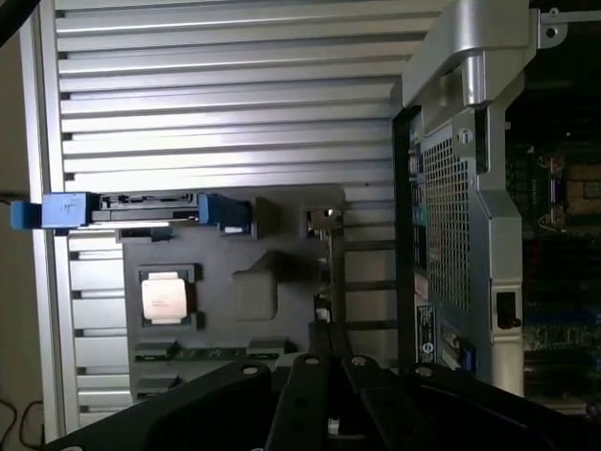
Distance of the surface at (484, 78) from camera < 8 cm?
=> No.
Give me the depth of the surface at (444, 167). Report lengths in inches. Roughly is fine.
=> I'd estimate 10 in.
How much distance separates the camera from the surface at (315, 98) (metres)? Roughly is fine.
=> I'd estimate 0.37 m.
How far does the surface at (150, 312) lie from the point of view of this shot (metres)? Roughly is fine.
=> 0.36 m from the camera.
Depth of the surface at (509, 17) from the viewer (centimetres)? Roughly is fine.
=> Looks like 19 cm.
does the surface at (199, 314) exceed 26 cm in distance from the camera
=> Yes.
